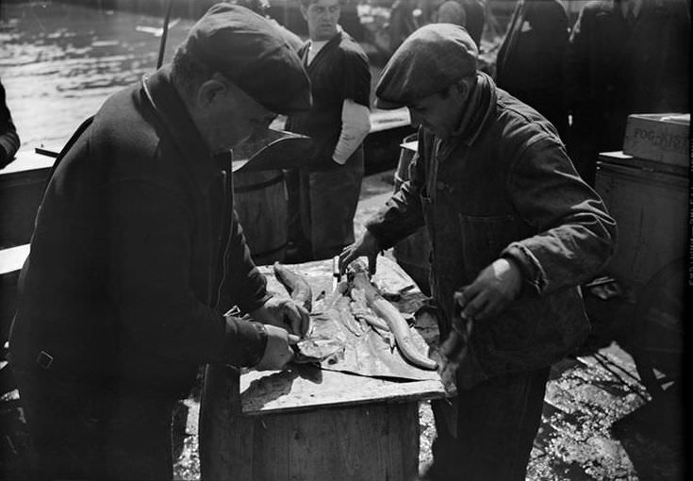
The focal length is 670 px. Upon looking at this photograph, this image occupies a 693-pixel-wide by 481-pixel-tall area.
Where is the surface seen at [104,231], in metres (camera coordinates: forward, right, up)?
(1.84, -0.67, 0.02)

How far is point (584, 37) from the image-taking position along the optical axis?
5.73m

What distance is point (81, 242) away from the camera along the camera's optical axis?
189 cm

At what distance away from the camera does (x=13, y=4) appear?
25.9 metres

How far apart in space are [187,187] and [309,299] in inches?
41.1

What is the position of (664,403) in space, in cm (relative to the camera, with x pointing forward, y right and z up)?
(376, 180, -92)

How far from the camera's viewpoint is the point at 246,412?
210 cm

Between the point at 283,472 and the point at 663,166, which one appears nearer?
the point at 283,472

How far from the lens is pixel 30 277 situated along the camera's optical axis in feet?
6.60

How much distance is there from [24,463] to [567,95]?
5.09 metres

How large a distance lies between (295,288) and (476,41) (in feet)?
14.7

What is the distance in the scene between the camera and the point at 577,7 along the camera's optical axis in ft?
37.5

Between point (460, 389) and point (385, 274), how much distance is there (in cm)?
72

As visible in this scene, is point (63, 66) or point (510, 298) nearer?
point (510, 298)

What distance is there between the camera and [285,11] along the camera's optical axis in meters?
12.1

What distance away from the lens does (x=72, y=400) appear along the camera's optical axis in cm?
208

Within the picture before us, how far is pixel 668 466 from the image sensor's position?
11.2ft

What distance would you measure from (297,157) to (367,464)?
2.66 meters

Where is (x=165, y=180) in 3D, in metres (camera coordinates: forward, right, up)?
(1.80, -0.49, 0.16)

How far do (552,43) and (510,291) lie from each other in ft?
16.2

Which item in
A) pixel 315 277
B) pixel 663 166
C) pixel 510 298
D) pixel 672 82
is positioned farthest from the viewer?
pixel 672 82

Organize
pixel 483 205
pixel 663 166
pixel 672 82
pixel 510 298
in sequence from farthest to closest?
pixel 672 82 > pixel 663 166 > pixel 483 205 > pixel 510 298

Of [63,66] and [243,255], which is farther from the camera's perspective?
[63,66]
